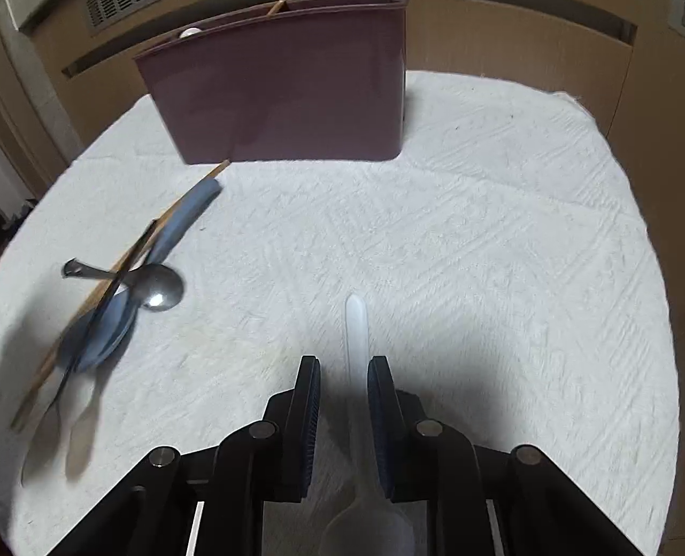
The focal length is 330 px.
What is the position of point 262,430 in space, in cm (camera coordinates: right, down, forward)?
(-2.1, 4.0, 7.8)

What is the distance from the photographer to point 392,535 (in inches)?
3.53

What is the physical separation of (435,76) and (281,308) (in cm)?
29.1

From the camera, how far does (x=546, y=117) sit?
23.3cm

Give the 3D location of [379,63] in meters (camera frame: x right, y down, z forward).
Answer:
(0.020, -0.117, 0.151)

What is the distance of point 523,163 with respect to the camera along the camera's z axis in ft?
0.642

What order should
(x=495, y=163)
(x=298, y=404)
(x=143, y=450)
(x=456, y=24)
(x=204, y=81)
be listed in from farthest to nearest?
(x=456, y=24)
(x=495, y=163)
(x=204, y=81)
(x=143, y=450)
(x=298, y=404)

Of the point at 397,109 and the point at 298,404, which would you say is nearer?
the point at 298,404

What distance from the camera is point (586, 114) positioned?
24.0cm

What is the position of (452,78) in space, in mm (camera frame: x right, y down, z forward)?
(114, -207, 283)

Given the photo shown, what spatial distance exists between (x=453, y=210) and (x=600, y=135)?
7.95 inches

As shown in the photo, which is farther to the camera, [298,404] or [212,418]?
[212,418]

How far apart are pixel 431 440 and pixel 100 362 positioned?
172 millimetres

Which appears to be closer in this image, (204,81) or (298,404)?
(298,404)

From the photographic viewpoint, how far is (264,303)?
0.155 meters

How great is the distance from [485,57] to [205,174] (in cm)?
30.5

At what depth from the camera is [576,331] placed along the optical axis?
0.126 meters

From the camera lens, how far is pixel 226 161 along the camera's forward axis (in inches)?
8.93

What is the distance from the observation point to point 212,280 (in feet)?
0.547

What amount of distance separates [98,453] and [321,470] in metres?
0.115

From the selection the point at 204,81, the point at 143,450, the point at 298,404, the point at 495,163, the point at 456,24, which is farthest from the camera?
the point at 456,24

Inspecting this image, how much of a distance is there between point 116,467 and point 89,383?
53 millimetres

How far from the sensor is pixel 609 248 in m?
0.147
